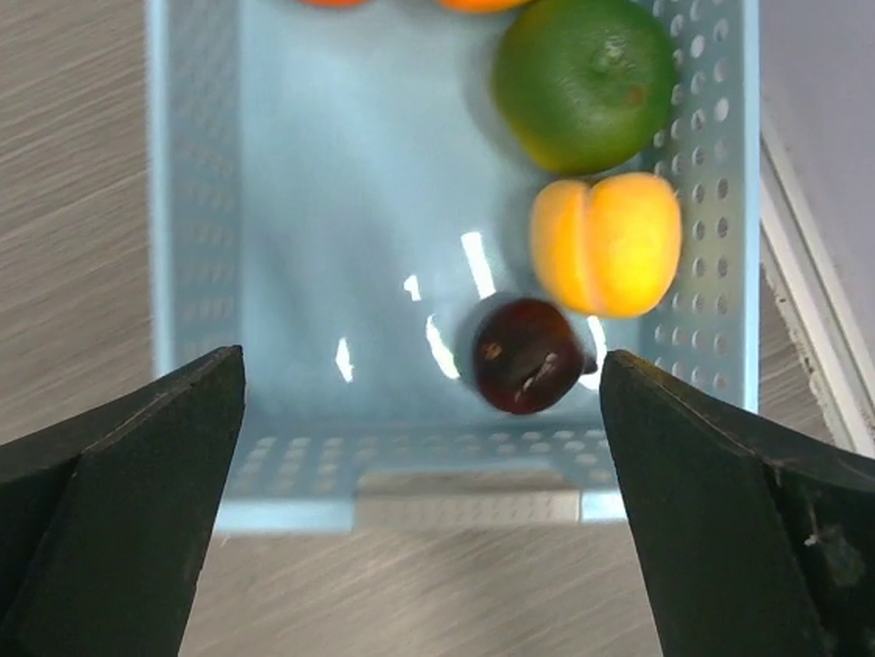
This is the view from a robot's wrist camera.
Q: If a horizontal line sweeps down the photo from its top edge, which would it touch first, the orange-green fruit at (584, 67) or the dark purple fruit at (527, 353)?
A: the orange-green fruit
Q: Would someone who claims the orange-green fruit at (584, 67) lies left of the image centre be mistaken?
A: yes
